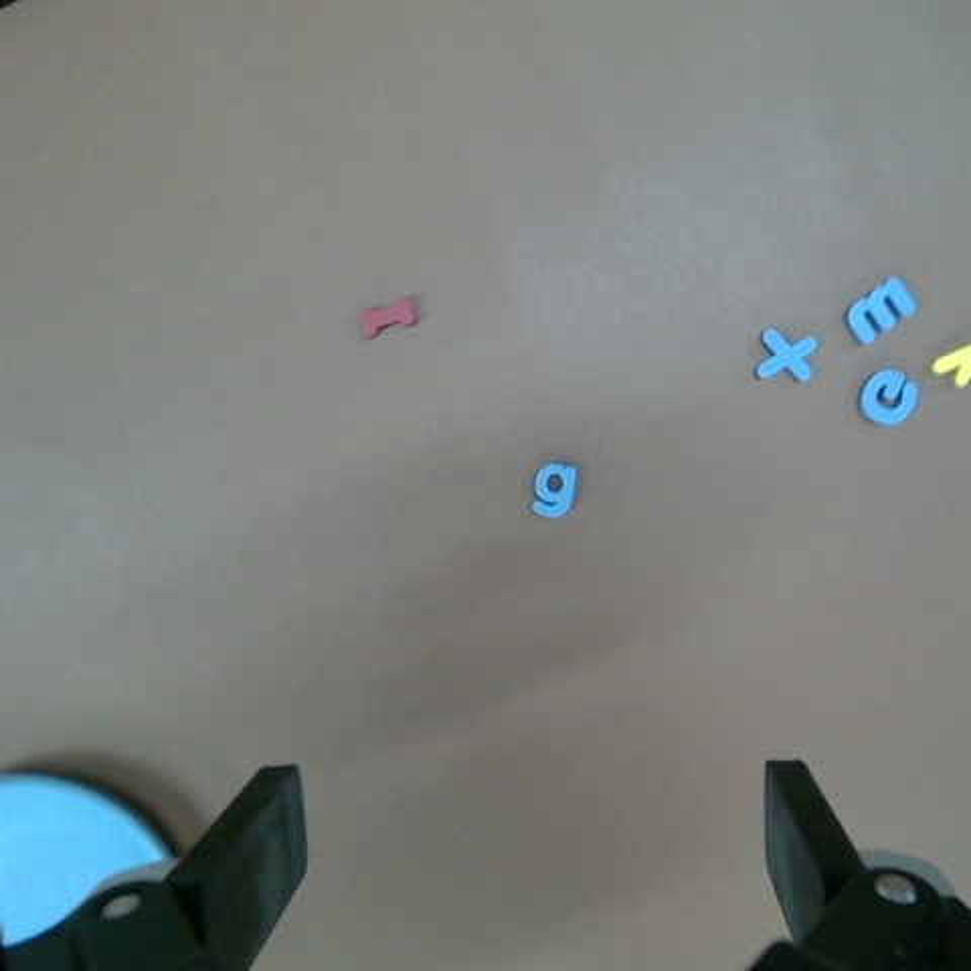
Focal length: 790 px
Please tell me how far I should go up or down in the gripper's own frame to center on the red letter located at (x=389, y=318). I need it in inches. 4.9 up
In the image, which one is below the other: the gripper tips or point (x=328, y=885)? point (x=328, y=885)
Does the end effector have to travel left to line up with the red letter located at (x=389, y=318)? yes
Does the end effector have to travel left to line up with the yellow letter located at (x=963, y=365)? no
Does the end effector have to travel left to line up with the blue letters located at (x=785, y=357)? no
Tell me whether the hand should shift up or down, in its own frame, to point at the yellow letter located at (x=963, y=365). up
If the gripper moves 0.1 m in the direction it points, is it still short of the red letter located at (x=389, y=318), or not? yes
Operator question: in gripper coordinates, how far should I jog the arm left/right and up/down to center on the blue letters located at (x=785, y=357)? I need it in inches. 5.2 to the right and 4.0 up
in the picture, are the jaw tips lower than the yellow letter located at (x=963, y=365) yes
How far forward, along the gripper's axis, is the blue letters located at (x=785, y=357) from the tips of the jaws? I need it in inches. 12.4
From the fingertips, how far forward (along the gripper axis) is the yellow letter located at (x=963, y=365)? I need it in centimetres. 31.3
